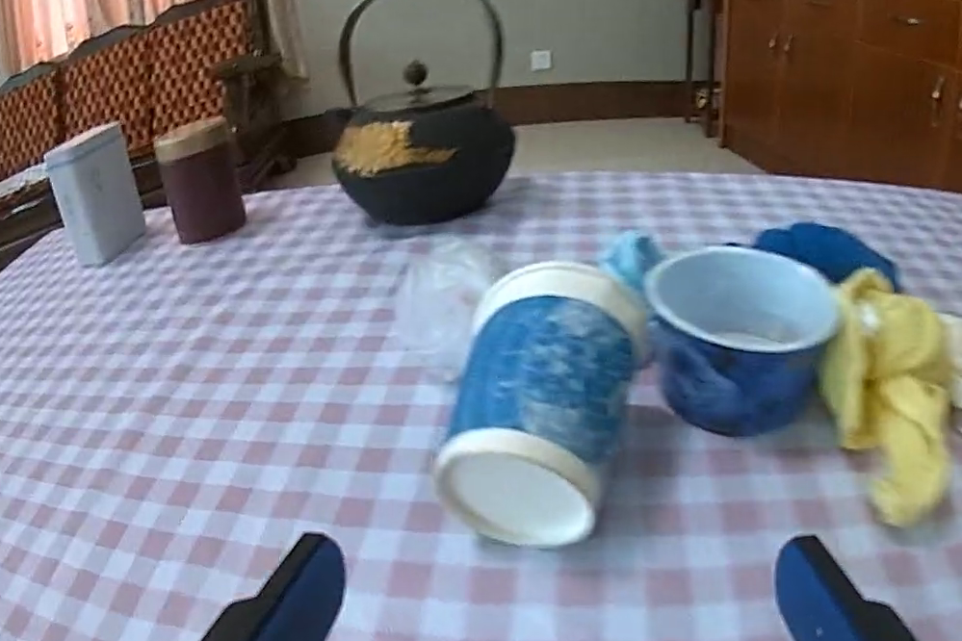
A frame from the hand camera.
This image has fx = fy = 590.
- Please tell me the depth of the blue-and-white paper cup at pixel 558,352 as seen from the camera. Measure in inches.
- 7.5 in
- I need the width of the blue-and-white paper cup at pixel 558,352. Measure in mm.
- 55 mm
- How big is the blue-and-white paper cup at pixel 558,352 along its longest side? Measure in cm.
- 10.3 cm
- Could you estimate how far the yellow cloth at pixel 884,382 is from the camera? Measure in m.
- 0.222 m
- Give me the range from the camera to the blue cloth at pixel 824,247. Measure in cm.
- 28.4 cm
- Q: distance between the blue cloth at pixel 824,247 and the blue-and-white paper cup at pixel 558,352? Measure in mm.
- 182 mm
